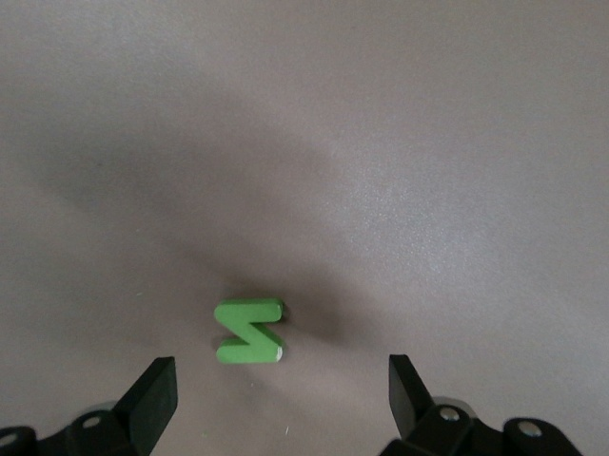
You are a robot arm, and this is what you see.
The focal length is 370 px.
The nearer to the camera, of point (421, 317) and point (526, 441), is point (526, 441).
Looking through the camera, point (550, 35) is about 16.9 centimeters away.
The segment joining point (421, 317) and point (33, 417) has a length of 20.1 centimeters.
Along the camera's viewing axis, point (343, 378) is 18.7 centimeters out.
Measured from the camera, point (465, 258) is 18.2 centimeters away.
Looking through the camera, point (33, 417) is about 18.3 centimeters away.
